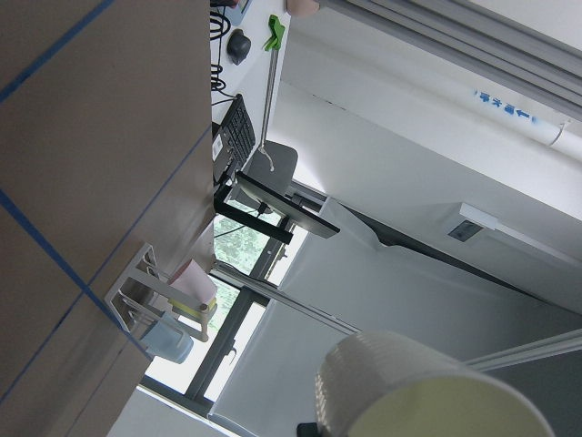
[request] From where the camera sits, does the point at (536, 233) lie nearer than the point at (103, 416)?
[reply] Nope.
[request] What's the camera depth reading for the point at (223, 198), in centimeters? Roughly is fine.
[reply] 145
[request] In three-dimensional space, how far apart are the point at (88, 384) and the point at (536, 233), in centimeters? Roughly is fine.
[reply] 256
[request] depth of the point at (145, 148)
[centimeters] Roughly is fine.
[reply] 65
[request] How far from the camera would you say the point at (496, 19) is, in centimeters? Roughly is fine.
[reply] 46
[request] Need depth of the point at (396, 84) from the camera. [centimeters] Roughly is fine.
[reply] 252
[request] What's the camera's distance to the point at (88, 384), in centimeters? Roughly is fine.
[reply] 90
